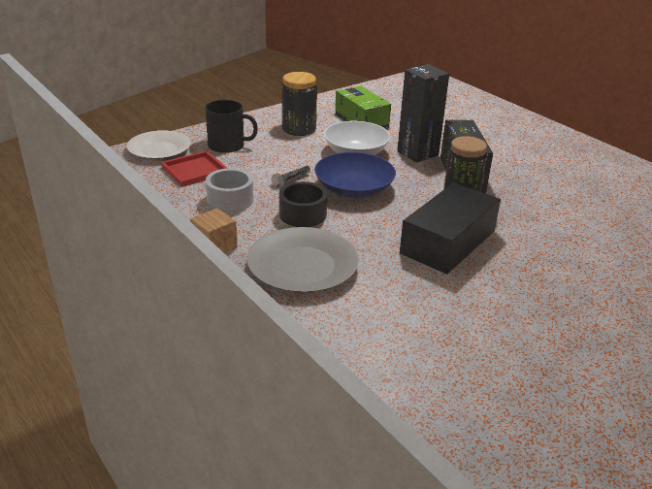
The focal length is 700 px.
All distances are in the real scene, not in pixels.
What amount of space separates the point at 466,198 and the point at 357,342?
15.53 inches

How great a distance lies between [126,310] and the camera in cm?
120.7

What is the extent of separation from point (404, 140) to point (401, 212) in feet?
0.858

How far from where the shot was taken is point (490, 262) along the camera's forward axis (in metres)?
1.255

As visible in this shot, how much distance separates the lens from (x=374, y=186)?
1.465 m

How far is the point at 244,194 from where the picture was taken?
1.366 metres

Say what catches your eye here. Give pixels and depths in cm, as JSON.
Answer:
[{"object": "plate", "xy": [303, 259], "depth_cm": 123.9}, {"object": "box", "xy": [449, 227], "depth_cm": 121.3}, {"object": "bolt", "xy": [280, 179], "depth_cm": 145.0}, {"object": "bowl", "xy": [354, 174], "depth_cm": 150.6}]

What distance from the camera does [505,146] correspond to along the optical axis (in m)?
1.654

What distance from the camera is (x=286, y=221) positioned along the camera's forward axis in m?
1.340

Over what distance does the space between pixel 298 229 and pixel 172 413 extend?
0.393m

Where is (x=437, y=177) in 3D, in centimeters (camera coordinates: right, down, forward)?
(24.2, -14.7, 151.8)

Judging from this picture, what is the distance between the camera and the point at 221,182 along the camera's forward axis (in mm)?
1425

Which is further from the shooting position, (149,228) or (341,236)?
(341,236)

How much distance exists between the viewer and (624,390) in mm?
998

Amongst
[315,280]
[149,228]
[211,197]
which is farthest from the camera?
[211,197]

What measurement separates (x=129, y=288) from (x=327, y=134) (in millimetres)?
641

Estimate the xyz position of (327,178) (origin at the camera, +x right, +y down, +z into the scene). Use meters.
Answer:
(0.003, -0.140, 1.474)

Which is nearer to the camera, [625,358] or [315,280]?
[625,358]
